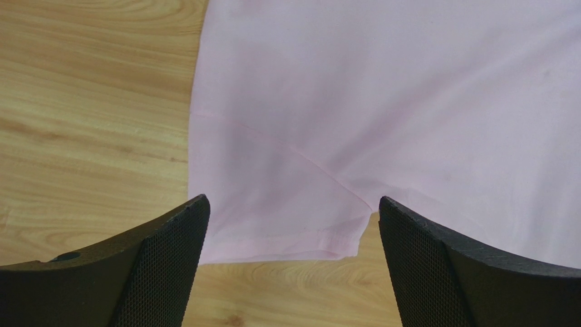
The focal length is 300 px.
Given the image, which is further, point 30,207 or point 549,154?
point 549,154

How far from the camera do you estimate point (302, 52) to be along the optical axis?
260mm

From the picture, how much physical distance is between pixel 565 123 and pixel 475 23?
0.15 meters

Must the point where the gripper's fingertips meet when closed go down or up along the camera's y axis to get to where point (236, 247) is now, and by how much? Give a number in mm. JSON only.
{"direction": "down", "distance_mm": 55}

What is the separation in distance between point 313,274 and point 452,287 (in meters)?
0.21

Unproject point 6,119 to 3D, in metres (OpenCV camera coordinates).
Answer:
(-0.225, -0.037, 0.228)

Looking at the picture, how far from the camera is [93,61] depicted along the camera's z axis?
234mm

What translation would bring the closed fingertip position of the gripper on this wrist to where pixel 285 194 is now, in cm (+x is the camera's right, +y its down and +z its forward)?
(-0.7, 0.6, 11.9)

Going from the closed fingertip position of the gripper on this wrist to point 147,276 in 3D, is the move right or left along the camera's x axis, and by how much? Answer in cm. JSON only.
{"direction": "left", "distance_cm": 4.3}

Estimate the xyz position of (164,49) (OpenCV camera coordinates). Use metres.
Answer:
(-0.108, -0.096, 0.242)

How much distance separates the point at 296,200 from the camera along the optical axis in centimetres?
27.0

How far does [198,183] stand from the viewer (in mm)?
255

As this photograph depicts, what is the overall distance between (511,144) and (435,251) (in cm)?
28.5

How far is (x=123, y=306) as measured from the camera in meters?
0.07

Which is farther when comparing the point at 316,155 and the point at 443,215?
the point at 443,215

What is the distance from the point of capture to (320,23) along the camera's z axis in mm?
260

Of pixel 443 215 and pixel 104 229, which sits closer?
pixel 104 229

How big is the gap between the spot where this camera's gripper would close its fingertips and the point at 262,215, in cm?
12.3

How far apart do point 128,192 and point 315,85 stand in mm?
186

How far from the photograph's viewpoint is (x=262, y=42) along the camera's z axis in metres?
0.25

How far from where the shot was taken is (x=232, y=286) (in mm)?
268

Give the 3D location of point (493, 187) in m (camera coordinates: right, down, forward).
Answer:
(0.206, 0.022, 0.302)

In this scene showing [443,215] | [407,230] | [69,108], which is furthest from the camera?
[443,215]

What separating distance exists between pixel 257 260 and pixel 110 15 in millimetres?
239

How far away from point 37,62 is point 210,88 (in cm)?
13.2

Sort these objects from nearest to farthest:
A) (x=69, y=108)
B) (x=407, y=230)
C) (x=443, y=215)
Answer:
(x=407, y=230), (x=69, y=108), (x=443, y=215)

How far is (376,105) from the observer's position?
0.901ft
